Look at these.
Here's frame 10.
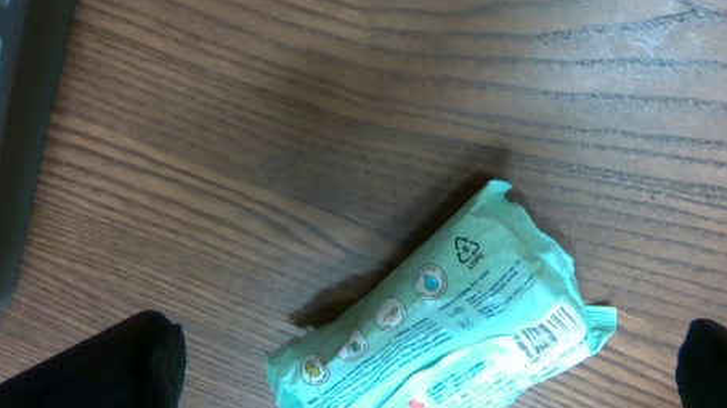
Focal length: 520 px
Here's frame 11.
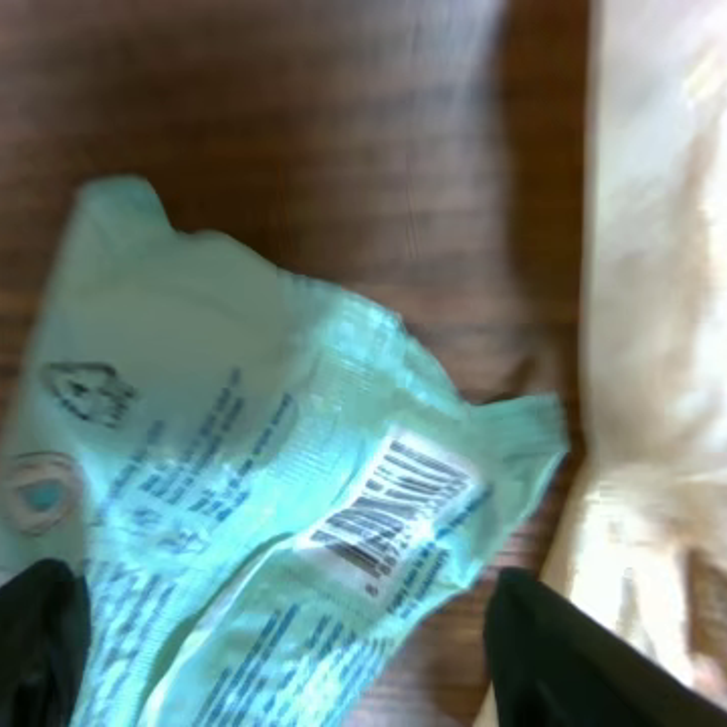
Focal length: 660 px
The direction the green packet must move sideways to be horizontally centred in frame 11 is right.
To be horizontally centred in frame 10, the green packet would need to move left.
